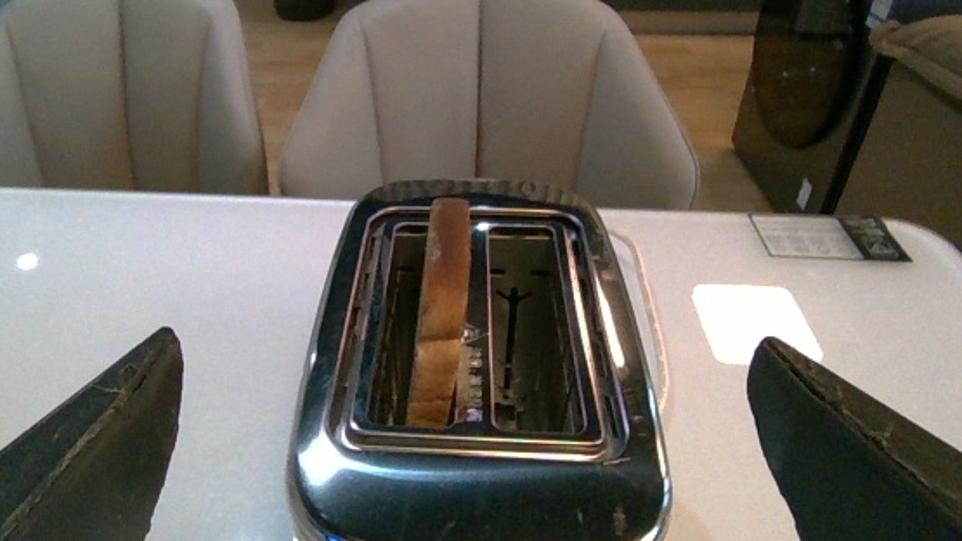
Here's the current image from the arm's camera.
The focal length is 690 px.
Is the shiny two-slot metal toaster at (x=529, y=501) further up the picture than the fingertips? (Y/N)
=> N
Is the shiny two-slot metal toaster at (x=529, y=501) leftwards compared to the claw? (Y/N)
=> N
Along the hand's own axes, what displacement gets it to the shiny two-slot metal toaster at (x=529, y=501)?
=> Right by 3.7 centimeters / down by 15.1 centimeters / forward by 8.7 centimeters
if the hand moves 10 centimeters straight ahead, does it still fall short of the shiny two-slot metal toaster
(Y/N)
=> N
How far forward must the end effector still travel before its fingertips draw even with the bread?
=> Around 15.3 centimeters
